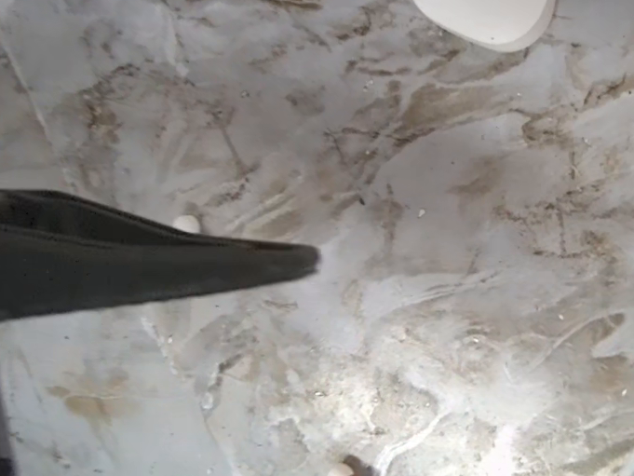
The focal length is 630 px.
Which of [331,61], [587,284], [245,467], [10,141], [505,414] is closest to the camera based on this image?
[587,284]

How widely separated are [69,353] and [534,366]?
10.36 inches

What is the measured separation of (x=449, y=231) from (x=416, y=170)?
0.097 feet

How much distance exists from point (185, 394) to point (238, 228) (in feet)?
0.30

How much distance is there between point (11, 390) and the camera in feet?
1.38

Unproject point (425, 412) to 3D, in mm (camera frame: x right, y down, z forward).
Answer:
(52, 77, 289)

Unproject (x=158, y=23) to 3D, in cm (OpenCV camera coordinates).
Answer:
(-7.2, -9.8, 34.7)

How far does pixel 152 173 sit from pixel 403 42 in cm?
14.9

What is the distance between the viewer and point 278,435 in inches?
13.01

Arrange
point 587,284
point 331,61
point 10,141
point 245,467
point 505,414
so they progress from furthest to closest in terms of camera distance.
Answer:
point 10,141
point 245,467
point 331,61
point 505,414
point 587,284

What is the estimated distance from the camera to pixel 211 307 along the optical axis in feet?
1.13

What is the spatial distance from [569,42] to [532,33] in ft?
0.07

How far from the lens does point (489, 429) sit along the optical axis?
273 mm

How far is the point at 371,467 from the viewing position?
30.5 cm

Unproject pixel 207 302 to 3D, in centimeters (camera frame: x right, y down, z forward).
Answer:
(-5.1, 3.2, 34.6)

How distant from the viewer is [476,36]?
0.24 meters

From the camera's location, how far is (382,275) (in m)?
0.29

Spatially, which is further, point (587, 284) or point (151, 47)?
point (151, 47)

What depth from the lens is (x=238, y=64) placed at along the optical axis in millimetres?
325

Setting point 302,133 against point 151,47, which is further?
point 151,47

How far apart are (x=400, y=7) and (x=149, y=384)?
227mm

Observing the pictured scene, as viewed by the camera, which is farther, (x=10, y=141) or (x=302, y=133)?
(x=10, y=141)

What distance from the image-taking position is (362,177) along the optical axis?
0.973 ft
